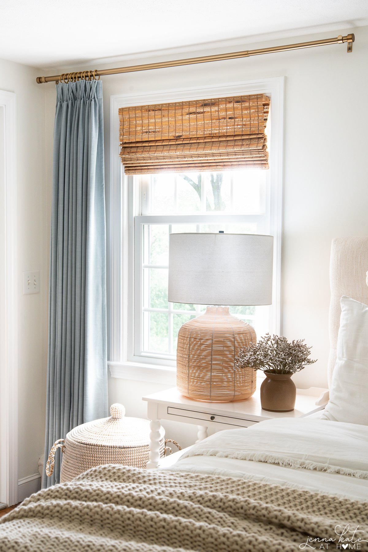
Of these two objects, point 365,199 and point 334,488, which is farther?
point 365,199

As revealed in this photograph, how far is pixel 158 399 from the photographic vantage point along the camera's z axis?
95.8 inches

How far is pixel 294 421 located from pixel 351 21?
189cm

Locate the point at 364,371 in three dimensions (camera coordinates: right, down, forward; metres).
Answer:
(0.61, 0.32, 1.74)

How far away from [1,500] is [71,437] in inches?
34.1

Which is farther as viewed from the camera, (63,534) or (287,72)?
(287,72)

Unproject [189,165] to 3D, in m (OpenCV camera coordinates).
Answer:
(0.03, -0.62, 2.88)

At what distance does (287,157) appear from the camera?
267 cm

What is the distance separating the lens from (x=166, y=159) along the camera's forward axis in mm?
2936

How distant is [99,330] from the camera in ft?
10.1

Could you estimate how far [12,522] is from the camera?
1.03 metres

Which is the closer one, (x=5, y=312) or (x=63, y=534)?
(x=63, y=534)

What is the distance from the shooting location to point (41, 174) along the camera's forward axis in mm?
3320

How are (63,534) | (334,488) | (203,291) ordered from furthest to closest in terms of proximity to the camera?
(203,291) > (334,488) > (63,534)

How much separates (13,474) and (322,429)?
91.0 inches

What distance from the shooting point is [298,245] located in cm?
265

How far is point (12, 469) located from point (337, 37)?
298 cm

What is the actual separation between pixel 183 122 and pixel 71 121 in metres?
0.74

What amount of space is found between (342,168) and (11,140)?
1.92 m

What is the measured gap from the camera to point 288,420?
1622mm

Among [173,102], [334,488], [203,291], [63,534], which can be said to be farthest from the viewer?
[173,102]

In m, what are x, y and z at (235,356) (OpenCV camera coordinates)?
(0.23, 0.36, 2.35)

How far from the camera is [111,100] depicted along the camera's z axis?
3127mm
